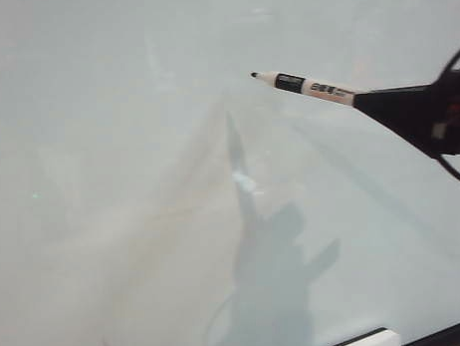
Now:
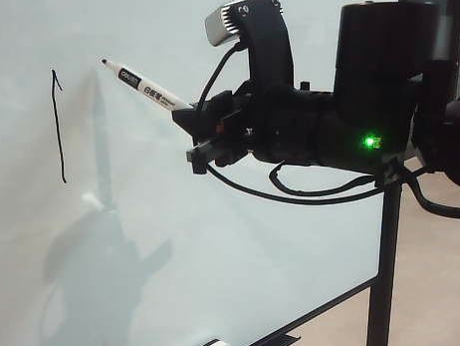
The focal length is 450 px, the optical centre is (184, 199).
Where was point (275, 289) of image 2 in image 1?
[457, 279]
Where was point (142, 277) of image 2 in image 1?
[305, 256]
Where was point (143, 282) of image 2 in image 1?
[306, 261]
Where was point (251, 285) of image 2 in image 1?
[428, 272]
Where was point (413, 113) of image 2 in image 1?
moved
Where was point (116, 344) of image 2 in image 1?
[277, 321]
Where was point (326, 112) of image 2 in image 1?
moved
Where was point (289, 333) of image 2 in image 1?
out of view
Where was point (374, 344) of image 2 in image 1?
out of view
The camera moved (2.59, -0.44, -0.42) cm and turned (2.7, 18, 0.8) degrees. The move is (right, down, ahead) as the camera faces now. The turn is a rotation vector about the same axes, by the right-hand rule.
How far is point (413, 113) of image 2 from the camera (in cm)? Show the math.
Match in image 1: it moved, so can't triangulate
Estimated depth ≈ 29.4 cm
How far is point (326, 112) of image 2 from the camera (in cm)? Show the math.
Match in image 1: it moved, so can't triangulate
Estimated depth ≈ 32.3 cm
